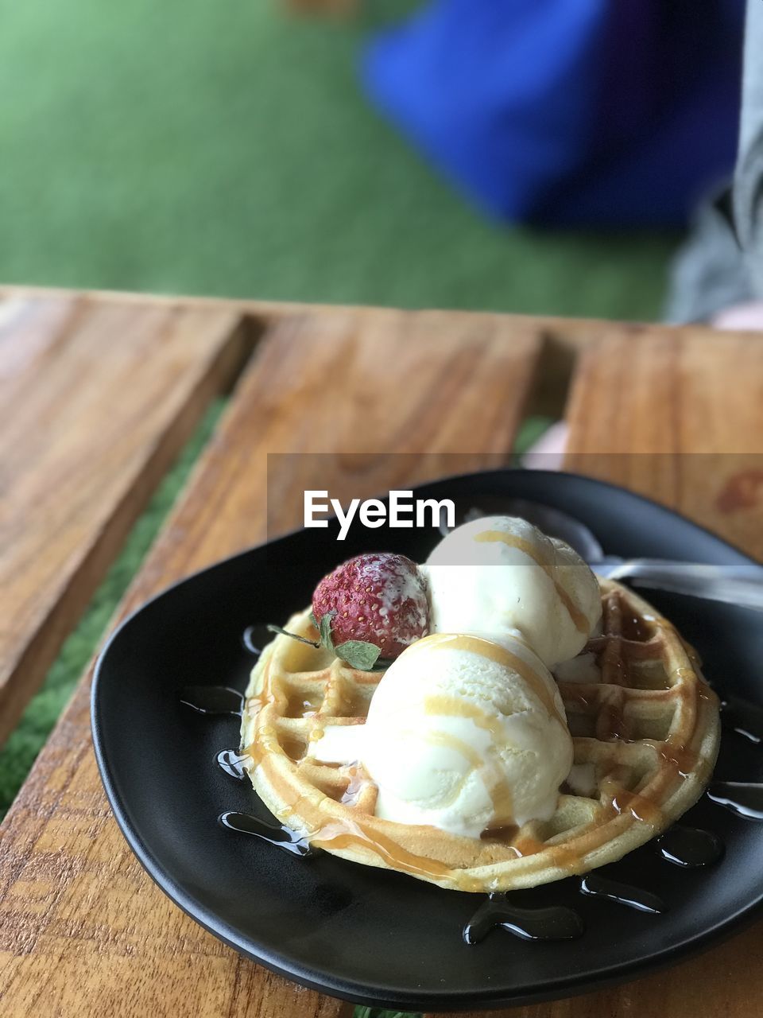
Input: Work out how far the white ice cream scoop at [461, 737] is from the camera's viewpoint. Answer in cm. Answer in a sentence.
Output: In camera coordinates, the white ice cream scoop at [461, 737] has a depth of 46.4 cm.
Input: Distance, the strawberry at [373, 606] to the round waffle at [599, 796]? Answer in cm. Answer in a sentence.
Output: Between the strawberry at [373, 606] and the round waffle at [599, 796], the distance is 8.8 cm.
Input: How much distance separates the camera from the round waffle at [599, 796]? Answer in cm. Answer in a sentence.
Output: The distance from the camera to the round waffle at [599, 796] is 48.5 cm.
